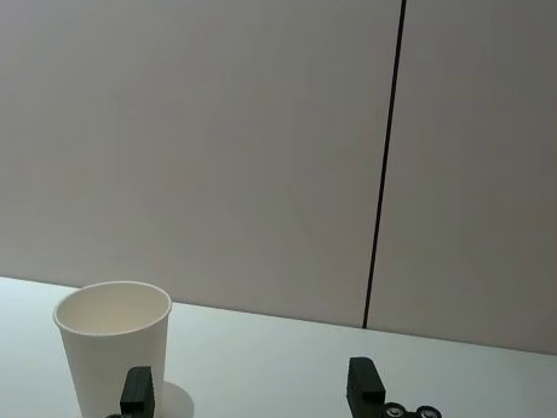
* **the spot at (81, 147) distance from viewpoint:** 22.1 inches
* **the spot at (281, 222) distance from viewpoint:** 21.4 inches
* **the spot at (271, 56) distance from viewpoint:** 19.4 inches
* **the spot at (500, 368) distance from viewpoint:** 19.6 inches
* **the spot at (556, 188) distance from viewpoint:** 18.7 inches
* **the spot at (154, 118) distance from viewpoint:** 21.0 inches
